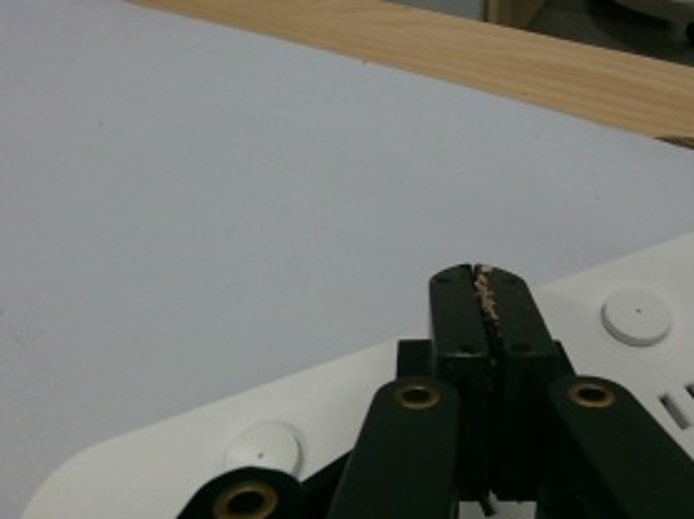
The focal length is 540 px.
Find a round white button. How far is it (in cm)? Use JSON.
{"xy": [637, 318], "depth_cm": 11.8}
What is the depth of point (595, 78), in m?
0.27
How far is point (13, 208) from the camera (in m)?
0.20
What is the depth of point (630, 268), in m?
0.13
